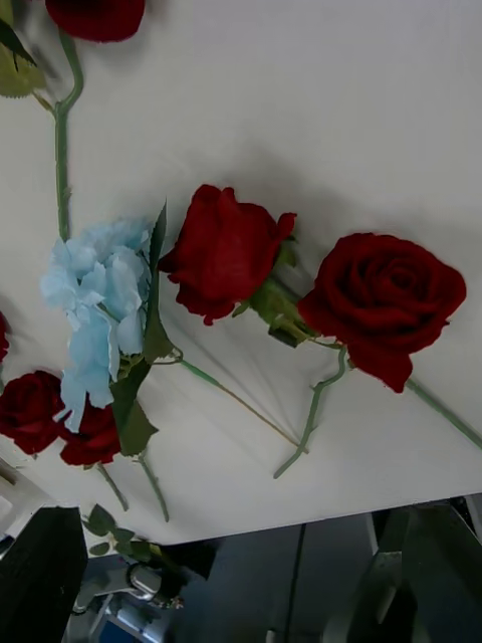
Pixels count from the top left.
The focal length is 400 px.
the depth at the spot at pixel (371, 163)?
I'd say 22.5 cm.
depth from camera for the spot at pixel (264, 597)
About 271.5 cm.
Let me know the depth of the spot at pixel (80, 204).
It's roughly 30.8 cm from the lens.
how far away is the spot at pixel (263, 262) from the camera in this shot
The camera is 23.1 cm from the spot at pixel (263, 262).
